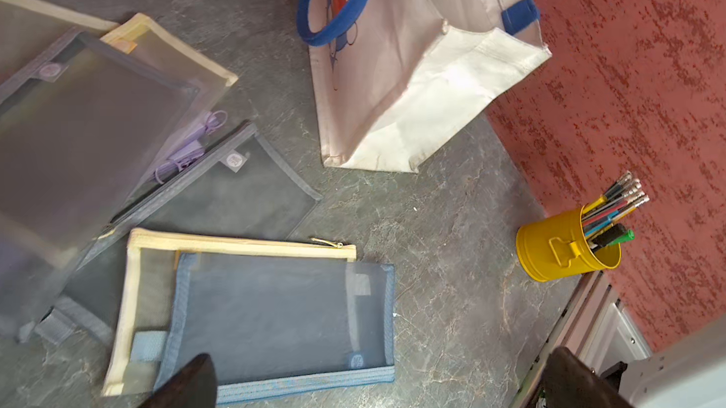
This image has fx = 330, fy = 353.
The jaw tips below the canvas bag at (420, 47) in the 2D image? yes
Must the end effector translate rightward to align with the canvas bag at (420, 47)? yes
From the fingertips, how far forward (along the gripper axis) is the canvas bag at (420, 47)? ~9.3 in
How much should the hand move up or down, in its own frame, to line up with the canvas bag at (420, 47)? up 2.1 in
